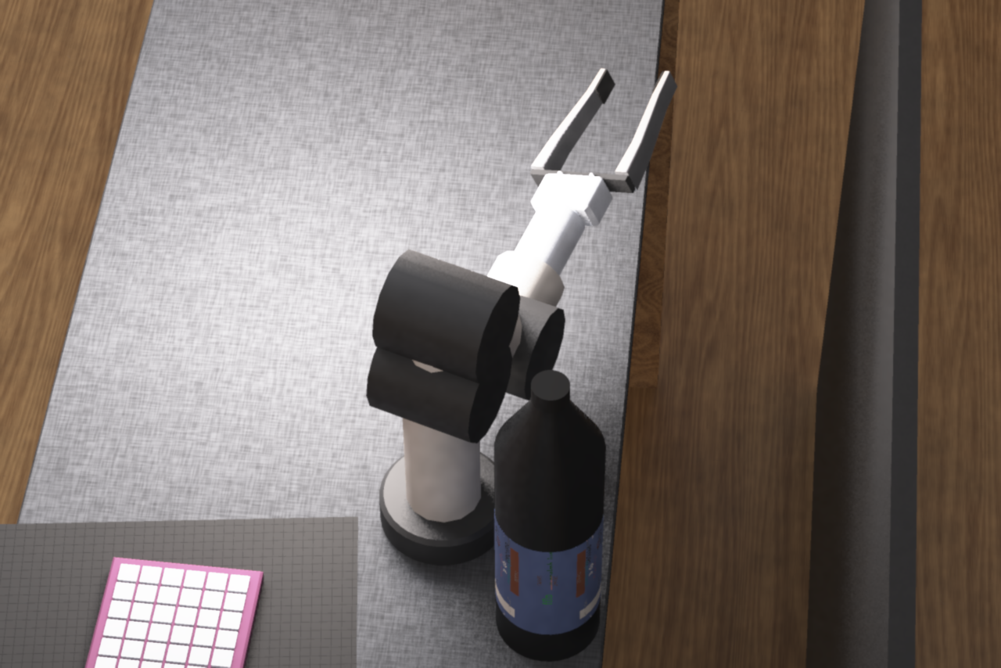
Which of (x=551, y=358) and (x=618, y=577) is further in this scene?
(x=618, y=577)

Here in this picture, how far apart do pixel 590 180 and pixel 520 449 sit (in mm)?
390

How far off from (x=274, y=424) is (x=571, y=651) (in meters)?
0.361

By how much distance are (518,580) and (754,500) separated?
1335mm

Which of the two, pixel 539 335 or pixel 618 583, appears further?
pixel 618 583

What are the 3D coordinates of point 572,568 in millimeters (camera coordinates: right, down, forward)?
(57, 188, 2298)

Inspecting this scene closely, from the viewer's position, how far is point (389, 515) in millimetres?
2450

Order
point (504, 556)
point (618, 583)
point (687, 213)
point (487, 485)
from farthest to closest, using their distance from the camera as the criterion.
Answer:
point (687, 213)
point (618, 583)
point (487, 485)
point (504, 556)

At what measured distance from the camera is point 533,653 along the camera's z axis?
7.833 ft

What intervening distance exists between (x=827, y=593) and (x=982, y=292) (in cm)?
89.9

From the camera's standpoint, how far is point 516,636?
7.811 feet

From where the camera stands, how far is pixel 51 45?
4155mm

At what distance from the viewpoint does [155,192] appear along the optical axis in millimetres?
2742

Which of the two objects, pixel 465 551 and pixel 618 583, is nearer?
pixel 465 551

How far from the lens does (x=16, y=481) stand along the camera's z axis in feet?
11.951

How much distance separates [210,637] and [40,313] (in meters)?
1.507

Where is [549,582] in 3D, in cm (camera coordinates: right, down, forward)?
(3.9, 20.0, 230.7)

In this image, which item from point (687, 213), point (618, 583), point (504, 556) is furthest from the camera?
point (687, 213)

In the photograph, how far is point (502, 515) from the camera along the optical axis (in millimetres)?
2273

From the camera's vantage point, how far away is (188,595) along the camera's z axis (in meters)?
2.418

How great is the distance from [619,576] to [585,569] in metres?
1.238

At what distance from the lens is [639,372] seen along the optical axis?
3.713 meters

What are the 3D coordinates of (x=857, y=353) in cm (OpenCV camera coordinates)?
(35.2, 1.9, 282.4)
